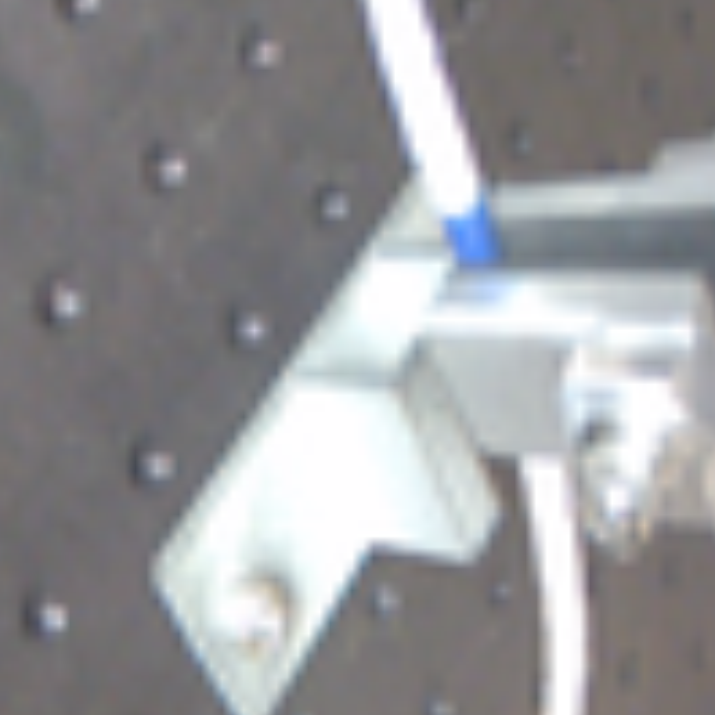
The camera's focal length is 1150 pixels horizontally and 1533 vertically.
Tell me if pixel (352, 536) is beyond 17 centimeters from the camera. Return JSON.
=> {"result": true}
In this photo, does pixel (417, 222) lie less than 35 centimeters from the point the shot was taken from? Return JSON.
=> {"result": true}
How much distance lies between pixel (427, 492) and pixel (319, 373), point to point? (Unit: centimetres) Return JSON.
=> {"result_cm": 2.5}
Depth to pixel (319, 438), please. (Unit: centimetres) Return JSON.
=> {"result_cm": 20.7}
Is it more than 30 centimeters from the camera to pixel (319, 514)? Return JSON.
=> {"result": false}
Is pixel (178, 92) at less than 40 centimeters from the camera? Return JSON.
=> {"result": true}
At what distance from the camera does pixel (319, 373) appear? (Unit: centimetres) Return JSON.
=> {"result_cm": 20.2}
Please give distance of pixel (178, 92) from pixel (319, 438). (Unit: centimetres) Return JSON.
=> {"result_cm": 5.3}
